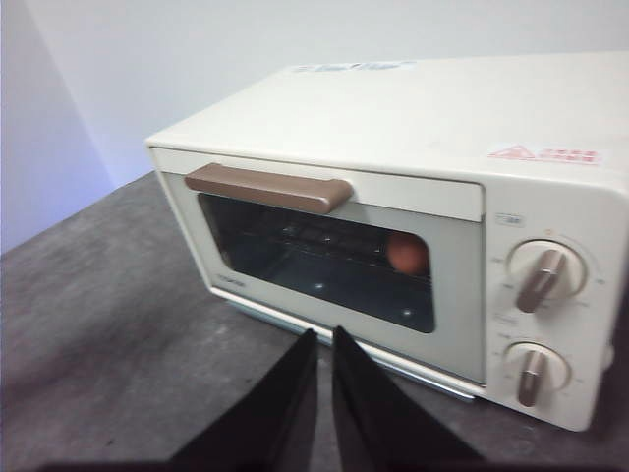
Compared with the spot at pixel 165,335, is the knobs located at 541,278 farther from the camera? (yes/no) no
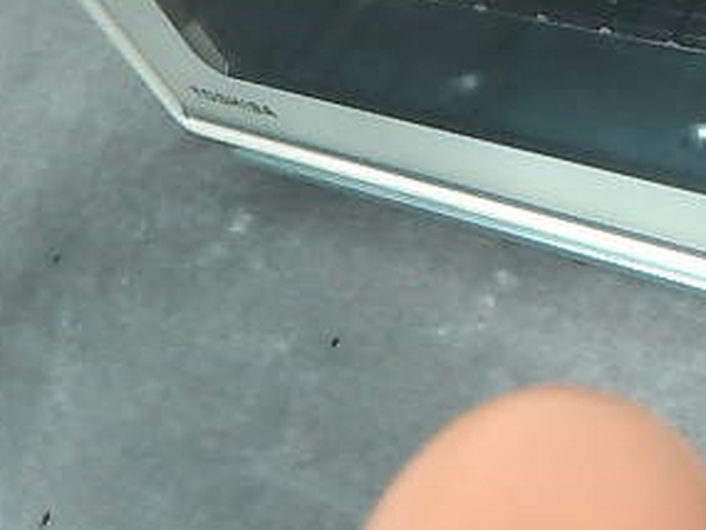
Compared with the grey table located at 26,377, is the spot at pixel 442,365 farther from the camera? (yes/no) no
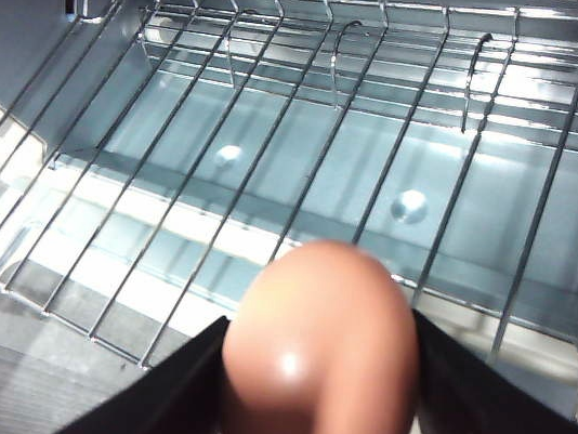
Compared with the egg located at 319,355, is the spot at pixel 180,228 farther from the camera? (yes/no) yes
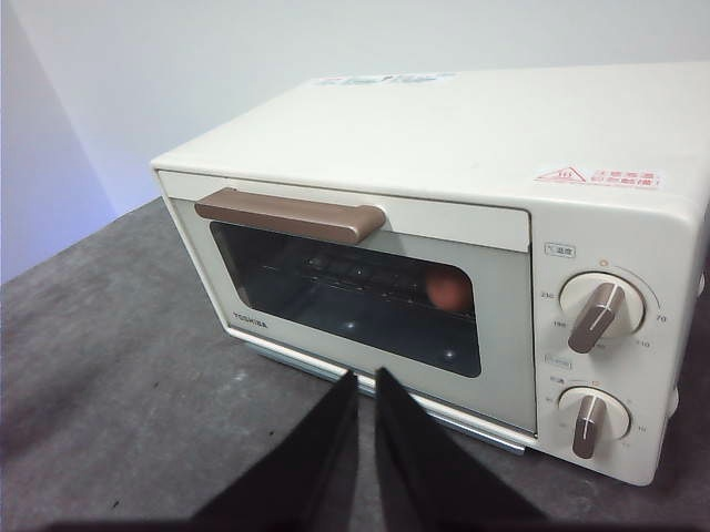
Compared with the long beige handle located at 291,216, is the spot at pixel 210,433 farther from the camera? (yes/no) yes
